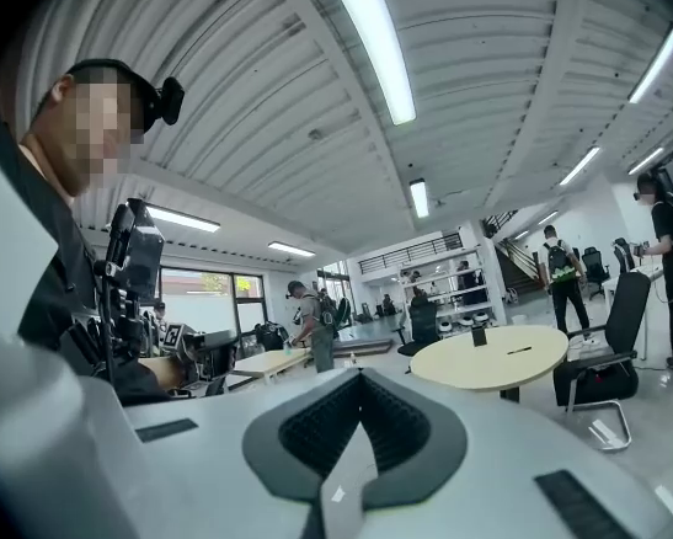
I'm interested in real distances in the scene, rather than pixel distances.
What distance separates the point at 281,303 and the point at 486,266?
529.5 cm

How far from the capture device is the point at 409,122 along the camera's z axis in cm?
155.4

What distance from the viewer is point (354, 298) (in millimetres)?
5896

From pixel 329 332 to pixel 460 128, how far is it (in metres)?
2.96

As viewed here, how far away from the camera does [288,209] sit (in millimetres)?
2889

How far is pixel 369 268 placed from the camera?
20.100ft

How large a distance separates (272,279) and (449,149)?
16.006 feet

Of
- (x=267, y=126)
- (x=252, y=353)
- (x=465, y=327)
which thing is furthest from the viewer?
(x=252, y=353)

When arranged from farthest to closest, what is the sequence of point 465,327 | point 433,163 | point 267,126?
point 465,327
point 433,163
point 267,126

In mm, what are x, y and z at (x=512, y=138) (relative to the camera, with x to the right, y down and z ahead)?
(2312, -1835, 1562)

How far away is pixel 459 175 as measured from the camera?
244.3cm

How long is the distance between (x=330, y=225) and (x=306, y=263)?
2.21 metres

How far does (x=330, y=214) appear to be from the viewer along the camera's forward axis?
3.27 metres

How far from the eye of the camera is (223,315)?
13.009ft

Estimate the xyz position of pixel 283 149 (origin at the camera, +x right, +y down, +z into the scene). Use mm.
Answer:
(-576, -1250, 1758)

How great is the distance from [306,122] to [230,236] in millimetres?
2613

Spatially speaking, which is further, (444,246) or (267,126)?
(444,246)

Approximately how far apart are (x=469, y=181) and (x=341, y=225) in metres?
2.57

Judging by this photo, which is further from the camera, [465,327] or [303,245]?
[303,245]

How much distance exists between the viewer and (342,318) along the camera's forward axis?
2.32 metres

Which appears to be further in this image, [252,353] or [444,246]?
[444,246]

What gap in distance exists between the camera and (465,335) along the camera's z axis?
4.308 feet

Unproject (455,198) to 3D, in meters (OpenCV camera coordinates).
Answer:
(2.376, -1.464, 3.183)
